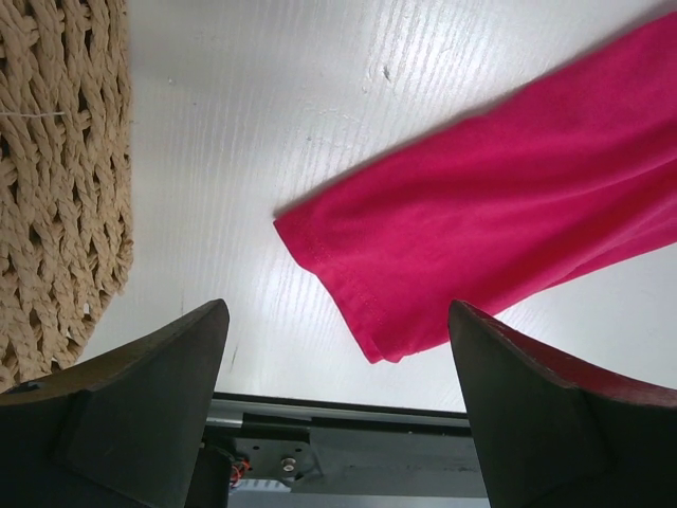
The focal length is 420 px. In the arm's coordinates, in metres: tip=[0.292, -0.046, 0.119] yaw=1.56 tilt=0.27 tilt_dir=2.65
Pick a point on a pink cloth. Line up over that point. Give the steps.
Pink cloth: at (546, 189)
Where the gripper would land: (314, 182)
Error right in the image ≈ 0.125 m
Error up in the image ≈ -0.002 m
Image right, in the arm's axes = (cos(yaw), sin(yaw)) = (cos(1.56), sin(1.56)) = (0.011, 1.000)
Image up, in the arm's axes = (-sin(yaw), cos(yaw)) = (-1.000, 0.011)
Move = error right × image right + error up × image up = 0.125 × (0.011, 1.000) + (-0.002) × (-1.000, 0.011) = (0.003, 0.125) m
Goal = tip + move = (0.292, -0.046) + (0.003, 0.125) = (0.295, 0.079) m
Length of the move = √(0.003² + 0.125²) = 0.125 m
Already lined up (within 0.02 m)? 0.125 ≥ 0.02, so no
